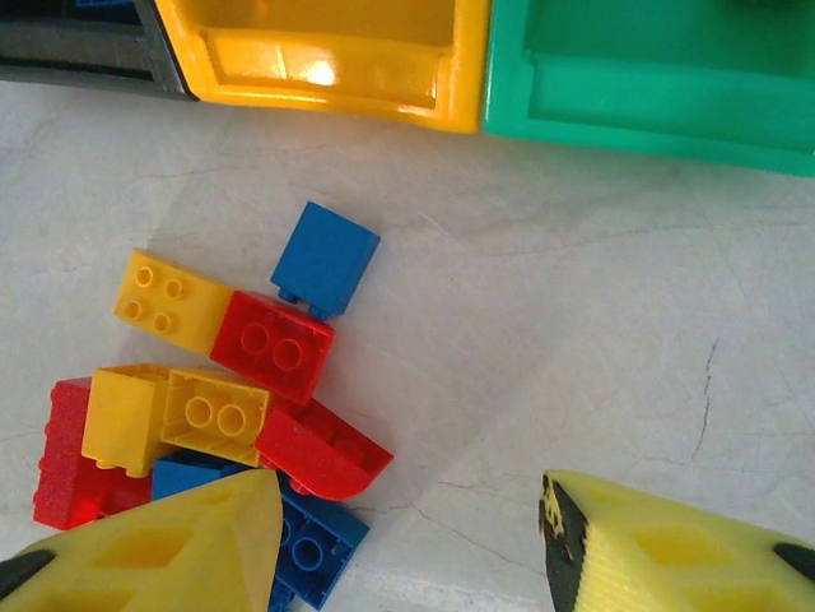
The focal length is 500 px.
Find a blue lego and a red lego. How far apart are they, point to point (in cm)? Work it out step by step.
Blue lego: at (329, 249), depth: about 20.7 cm
Red lego: at (268, 341), depth: about 20.7 cm
Offset in the image plane: about 4.6 cm
Depth offset = 20.7 - 20.7 = 0.0 cm
Straight-line distance = sqrt(offset in the image plane^2 + depth offset^2) = sqrt(4.6^2 + 0.0^2) = 4.6 cm
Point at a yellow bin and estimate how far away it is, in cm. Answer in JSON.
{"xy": [403, 60], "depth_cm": 17.2}
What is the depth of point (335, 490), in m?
0.188
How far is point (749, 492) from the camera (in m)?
0.184
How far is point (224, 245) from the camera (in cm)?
23.6
